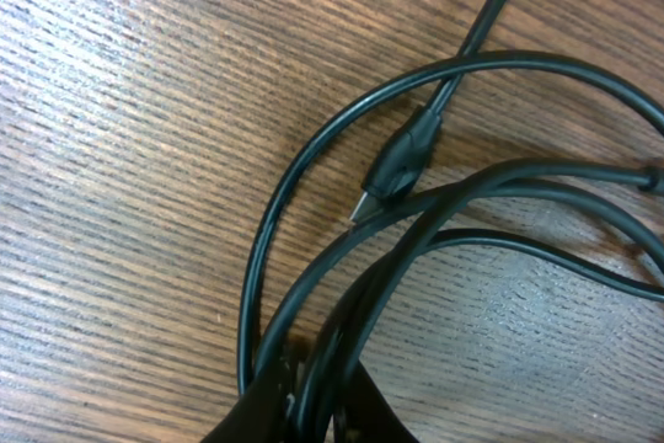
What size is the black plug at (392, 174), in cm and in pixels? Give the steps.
Physical span ~ 2.7 cm
Edges: (366, 217), (432, 112)
Apparent span = sqrt((432 - 366)**2 + (217 - 112)**2) = 124 px
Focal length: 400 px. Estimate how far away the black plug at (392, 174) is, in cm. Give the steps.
Depth = focal length * physical span / apparent span = 400 * 2.7 / 124 = 8.7 cm
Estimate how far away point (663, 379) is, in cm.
11.8
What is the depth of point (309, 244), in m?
0.092
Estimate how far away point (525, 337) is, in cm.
10.7
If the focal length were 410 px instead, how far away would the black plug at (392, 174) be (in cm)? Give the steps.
Depth = focal length * physical span / apparent span = 410 * 2.7 / 124 = 8.9 cm
